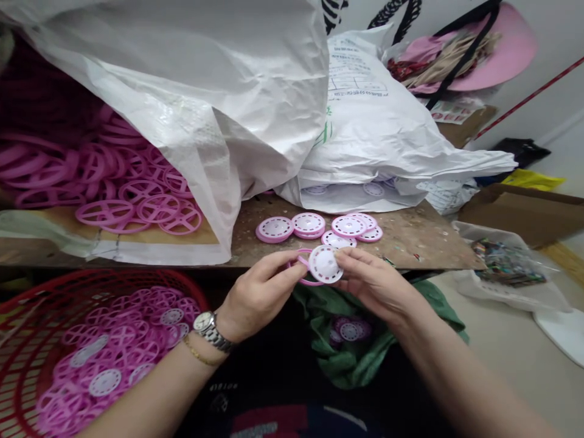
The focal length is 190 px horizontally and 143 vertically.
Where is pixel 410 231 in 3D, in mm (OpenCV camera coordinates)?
(246, 35, 406)

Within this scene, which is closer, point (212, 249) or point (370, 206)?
point (212, 249)

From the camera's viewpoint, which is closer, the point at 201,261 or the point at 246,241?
the point at 201,261

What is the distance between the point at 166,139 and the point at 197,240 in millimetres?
235

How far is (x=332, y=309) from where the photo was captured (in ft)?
1.603

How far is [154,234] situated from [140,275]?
470 millimetres

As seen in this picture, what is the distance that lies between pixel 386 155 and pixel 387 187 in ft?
0.592

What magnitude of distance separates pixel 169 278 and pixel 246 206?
46.6cm

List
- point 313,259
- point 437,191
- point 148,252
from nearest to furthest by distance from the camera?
point 313,259, point 148,252, point 437,191

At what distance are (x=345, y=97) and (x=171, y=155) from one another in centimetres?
56.3

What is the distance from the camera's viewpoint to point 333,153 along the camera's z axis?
39.5 cm

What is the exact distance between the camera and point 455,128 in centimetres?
85.2

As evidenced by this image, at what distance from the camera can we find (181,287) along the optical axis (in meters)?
0.646

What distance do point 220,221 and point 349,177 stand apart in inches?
11.33

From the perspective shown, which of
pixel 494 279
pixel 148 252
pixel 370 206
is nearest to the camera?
pixel 148 252

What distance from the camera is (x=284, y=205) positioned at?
434mm

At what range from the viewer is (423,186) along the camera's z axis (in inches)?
40.05

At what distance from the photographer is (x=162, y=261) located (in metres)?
0.283

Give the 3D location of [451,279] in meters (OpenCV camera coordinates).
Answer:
(0.998, 0.501, 1.226)

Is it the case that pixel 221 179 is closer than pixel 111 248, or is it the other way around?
pixel 221 179

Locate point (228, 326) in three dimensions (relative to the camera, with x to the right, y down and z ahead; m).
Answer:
(-0.070, 0.156, 0.209)

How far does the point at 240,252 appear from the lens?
327mm

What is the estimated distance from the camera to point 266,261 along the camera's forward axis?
0.692 feet
